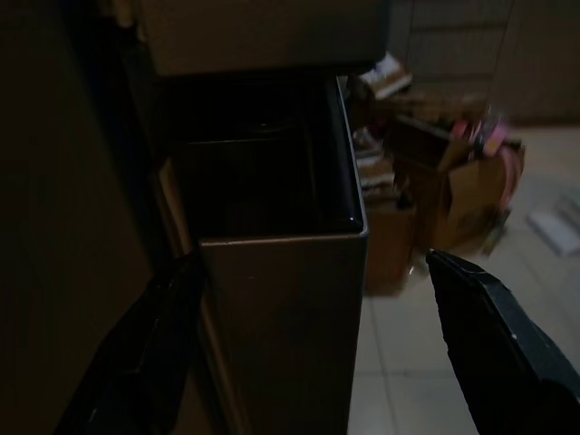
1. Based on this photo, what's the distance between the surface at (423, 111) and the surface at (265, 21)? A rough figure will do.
42 in
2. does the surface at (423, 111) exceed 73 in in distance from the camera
no
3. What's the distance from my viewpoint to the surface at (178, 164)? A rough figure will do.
4 in
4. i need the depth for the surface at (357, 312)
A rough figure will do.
5 in
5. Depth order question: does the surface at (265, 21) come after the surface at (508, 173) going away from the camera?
no
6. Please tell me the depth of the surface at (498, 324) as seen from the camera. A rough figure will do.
3 in
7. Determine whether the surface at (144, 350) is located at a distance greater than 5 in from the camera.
no
